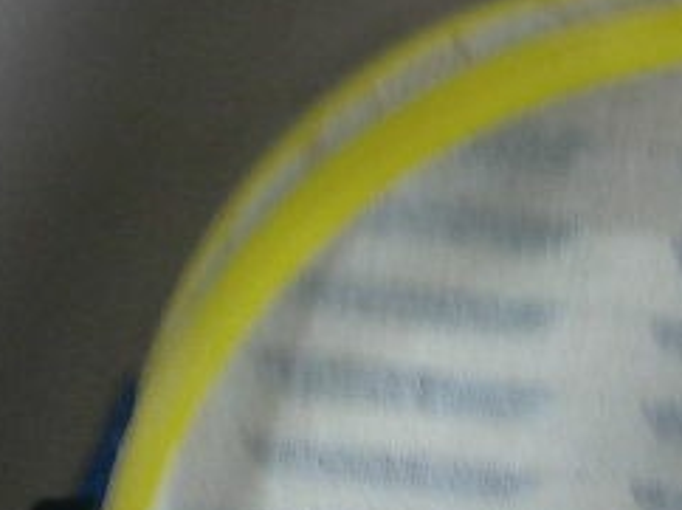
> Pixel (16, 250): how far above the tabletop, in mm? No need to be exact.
0 millimetres
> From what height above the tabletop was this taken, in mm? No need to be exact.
256 millimetres
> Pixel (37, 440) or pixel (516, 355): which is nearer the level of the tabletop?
pixel (37, 440)
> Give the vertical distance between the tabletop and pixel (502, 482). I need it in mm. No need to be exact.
31 millimetres
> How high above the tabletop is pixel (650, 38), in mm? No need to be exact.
58 millimetres
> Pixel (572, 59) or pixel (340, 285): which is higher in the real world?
pixel (572, 59)
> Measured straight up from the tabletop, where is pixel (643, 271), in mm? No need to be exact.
27 millimetres
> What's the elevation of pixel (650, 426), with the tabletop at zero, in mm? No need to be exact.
29 millimetres
